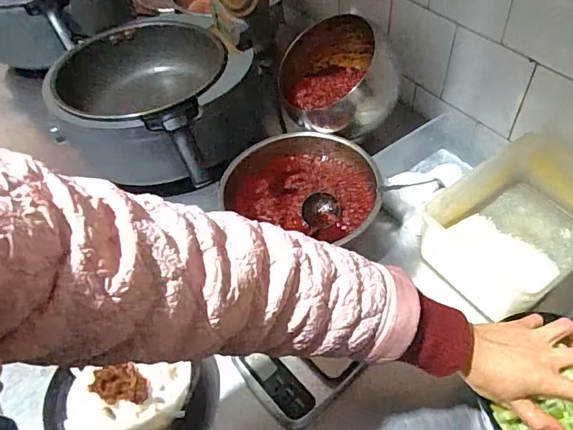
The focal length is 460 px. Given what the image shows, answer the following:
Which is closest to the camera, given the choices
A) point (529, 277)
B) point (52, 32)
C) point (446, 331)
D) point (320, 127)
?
point (446, 331)

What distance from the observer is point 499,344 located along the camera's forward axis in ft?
1.488

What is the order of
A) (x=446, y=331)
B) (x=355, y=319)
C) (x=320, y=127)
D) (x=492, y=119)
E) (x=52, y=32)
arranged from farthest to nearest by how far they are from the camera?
(x=52, y=32)
(x=492, y=119)
(x=320, y=127)
(x=446, y=331)
(x=355, y=319)

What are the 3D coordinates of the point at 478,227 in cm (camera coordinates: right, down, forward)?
(30.4, 2.0, 69.9)

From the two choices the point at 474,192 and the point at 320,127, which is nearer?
the point at 474,192

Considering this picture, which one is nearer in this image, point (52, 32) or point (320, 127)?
point (320, 127)

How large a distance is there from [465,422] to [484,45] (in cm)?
59.7

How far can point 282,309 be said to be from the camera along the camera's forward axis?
35.4 cm

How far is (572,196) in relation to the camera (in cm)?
68.6

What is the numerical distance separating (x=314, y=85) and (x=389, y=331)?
55.4 cm

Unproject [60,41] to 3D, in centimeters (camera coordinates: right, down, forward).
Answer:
(-45.6, -35.5, 97.9)

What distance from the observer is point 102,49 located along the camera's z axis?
2.824ft

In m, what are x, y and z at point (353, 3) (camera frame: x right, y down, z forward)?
(0.162, -0.511, 1.078)

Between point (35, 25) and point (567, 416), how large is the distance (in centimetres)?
110.6

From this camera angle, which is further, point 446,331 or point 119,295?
point 446,331

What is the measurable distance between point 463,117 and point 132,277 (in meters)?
0.690

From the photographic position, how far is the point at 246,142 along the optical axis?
75.9 cm

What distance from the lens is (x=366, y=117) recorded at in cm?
75.3

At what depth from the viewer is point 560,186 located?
694 mm

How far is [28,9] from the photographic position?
95.7cm

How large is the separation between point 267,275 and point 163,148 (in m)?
0.425

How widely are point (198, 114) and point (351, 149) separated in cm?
24.7

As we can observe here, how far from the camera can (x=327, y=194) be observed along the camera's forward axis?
712 mm
